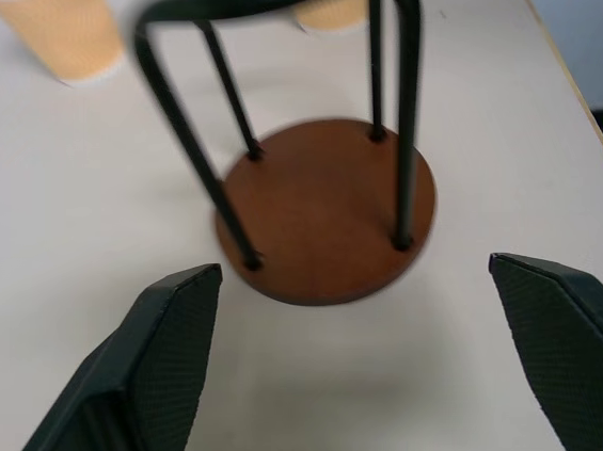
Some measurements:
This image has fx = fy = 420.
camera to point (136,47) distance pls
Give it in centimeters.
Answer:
8.9
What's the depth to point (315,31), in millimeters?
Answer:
277
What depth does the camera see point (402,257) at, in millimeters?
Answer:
172
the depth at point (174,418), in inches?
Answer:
2.9
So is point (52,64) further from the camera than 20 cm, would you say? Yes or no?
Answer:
yes
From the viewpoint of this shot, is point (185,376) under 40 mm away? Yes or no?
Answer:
no
